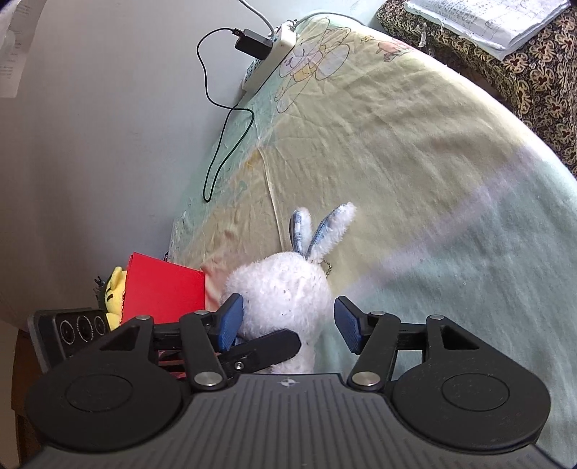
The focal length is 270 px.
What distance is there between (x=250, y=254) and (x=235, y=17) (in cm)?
52.3

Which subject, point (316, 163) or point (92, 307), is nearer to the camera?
point (316, 163)

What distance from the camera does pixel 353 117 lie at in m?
0.228

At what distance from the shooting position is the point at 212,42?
481 millimetres

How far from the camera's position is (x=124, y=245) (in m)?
0.935

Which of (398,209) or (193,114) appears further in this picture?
(193,114)

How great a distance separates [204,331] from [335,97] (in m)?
0.267

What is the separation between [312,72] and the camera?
0.331 m

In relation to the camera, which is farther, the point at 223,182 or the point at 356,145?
the point at 223,182

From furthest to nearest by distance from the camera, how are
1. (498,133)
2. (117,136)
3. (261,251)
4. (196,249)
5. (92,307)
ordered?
(92,307)
(117,136)
(196,249)
(261,251)
(498,133)

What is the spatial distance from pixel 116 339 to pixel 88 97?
0.744m

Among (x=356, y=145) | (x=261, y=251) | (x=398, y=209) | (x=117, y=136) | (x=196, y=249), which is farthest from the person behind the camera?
(x=117, y=136)

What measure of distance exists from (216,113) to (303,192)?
0.500m

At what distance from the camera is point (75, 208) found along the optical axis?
743 millimetres

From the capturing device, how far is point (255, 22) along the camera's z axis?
0.459 meters

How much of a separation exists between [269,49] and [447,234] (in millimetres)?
480

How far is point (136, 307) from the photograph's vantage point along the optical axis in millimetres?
322

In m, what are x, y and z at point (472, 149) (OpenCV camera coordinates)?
(0.107, -0.050, 0.125)

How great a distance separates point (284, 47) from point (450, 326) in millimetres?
525

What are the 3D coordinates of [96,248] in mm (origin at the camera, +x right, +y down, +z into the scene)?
(-809, 56, 916)

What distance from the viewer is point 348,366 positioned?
0.156m

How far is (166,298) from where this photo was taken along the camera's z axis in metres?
0.363

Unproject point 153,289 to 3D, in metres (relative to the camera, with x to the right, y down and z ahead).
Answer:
(-0.202, 0.080, 0.356)
